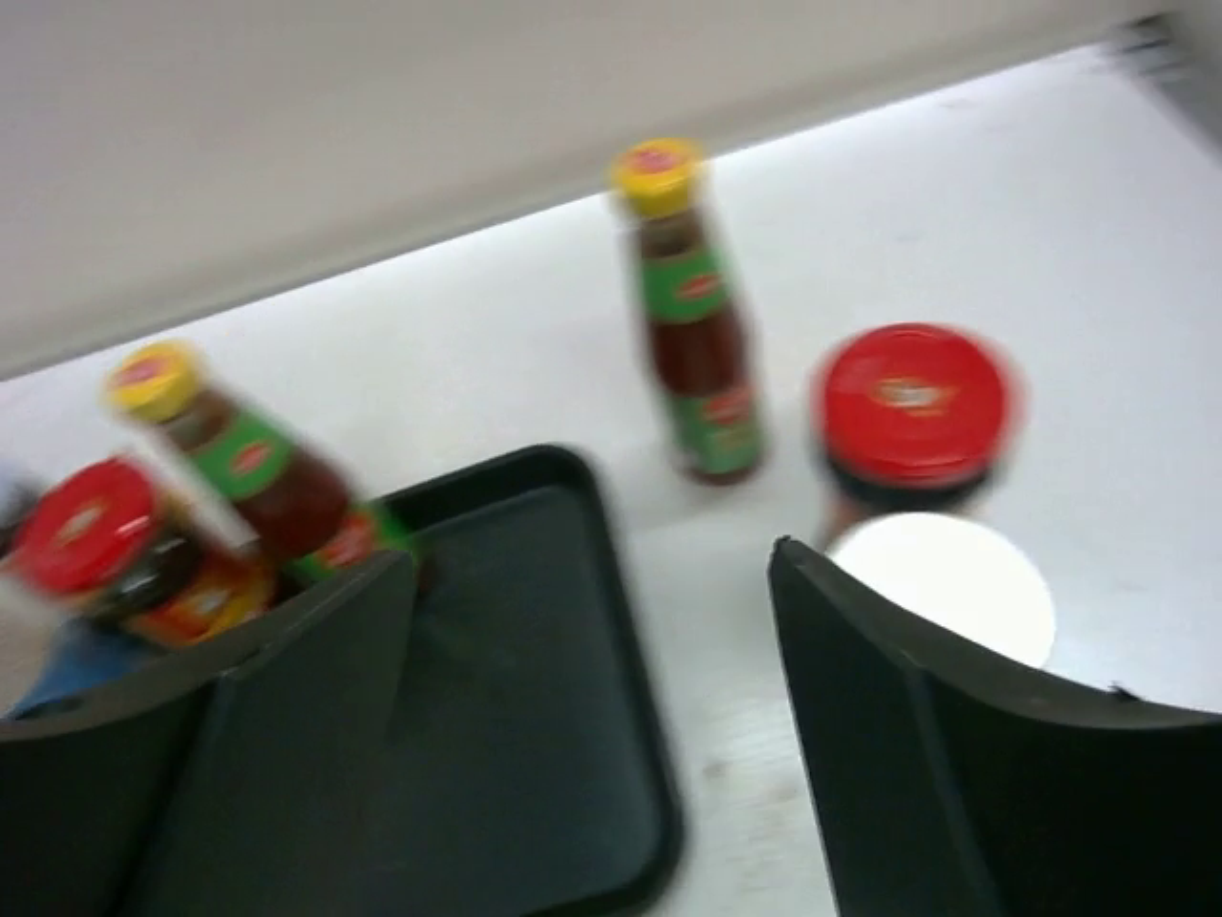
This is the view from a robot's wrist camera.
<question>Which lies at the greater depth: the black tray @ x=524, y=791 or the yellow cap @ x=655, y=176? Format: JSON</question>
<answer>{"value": "black tray"}</answer>
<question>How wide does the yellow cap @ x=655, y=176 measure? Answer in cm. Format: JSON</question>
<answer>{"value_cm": 3}</answer>
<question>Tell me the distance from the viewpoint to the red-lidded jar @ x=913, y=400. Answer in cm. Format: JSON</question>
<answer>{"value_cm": 25}</answer>
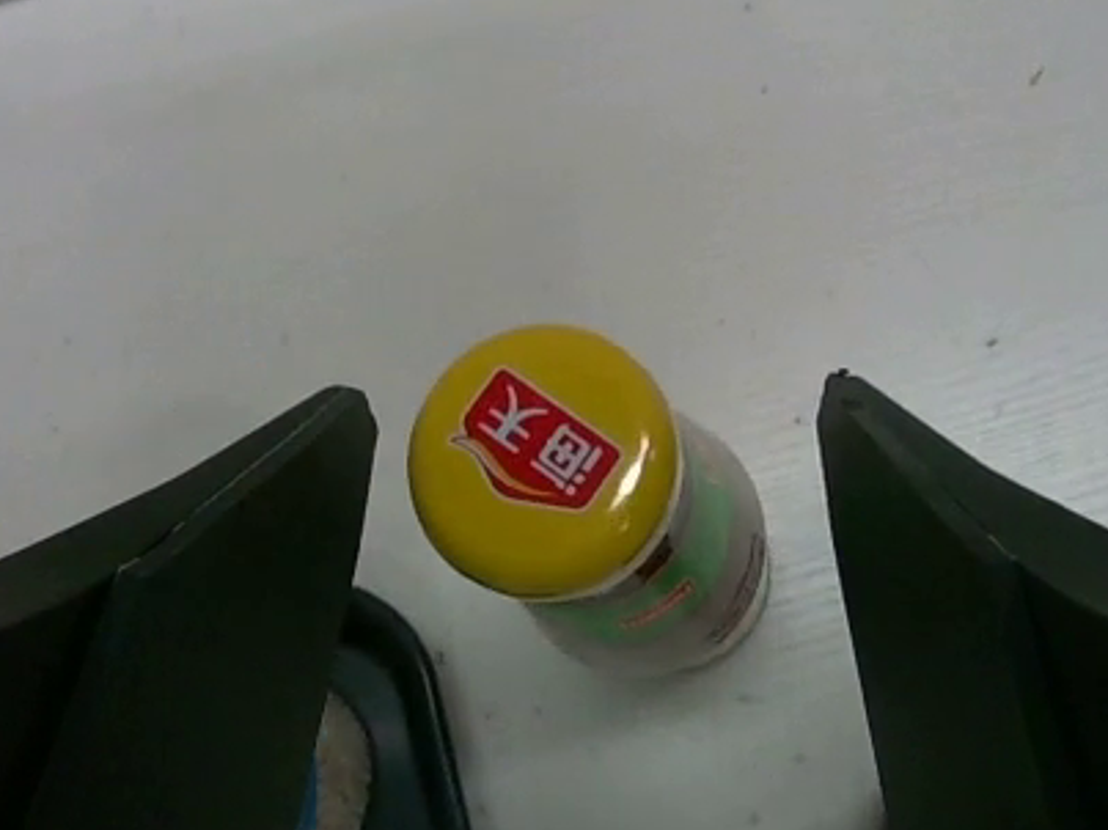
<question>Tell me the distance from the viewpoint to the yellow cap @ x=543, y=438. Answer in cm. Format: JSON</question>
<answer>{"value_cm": 13}</answer>
